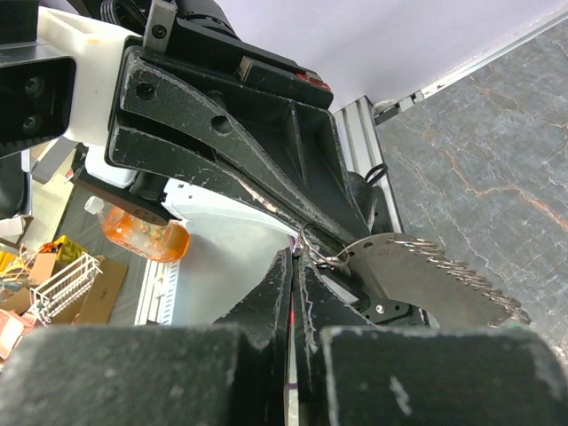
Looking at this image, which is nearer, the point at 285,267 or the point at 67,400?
the point at 67,400

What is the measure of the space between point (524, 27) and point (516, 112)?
17.7 centimetres

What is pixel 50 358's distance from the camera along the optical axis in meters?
0.033

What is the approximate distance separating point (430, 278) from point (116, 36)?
169 millimetres

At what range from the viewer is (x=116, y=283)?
2.542m

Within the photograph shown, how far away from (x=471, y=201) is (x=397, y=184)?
0.112 metres

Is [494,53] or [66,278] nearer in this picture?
[494,53]

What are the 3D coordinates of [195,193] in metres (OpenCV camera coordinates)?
(-0.106, -0.023, 0.467)

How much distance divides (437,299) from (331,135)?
94mm

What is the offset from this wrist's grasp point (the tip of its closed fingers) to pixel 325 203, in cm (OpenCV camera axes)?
(1.4, -2.1, 1.6)

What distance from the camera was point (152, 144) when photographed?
0.171 meters

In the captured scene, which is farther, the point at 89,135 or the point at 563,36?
the point at 563,36

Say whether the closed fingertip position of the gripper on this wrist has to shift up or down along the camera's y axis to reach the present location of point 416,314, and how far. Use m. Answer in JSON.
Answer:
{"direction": "down", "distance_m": 0.100}

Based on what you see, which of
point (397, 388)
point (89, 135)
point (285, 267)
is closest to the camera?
point (397, 388)

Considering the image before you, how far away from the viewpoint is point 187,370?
0.104 ft

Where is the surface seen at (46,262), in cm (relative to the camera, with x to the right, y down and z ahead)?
(-159.3, 33.1, 261.7)

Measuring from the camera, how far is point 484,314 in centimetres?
16.3

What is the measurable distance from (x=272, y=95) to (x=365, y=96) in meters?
0.541

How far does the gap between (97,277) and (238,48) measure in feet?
8.580

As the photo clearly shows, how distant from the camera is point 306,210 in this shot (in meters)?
0.162

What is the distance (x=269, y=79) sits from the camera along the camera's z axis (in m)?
0.183

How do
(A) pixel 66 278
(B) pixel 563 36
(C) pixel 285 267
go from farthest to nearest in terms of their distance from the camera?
(A) pixel 66 278
(B) pixel 563 36
(C) pixel 285 267

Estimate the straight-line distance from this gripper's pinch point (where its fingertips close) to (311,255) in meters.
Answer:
0.015

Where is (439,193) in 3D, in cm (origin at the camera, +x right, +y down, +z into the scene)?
(20.4, -2.6, 49.4)

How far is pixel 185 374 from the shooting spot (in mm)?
32

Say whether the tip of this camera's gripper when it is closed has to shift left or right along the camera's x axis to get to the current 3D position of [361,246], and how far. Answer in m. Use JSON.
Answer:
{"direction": "right", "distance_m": 0.028}

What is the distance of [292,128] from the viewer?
18.5 centimetres
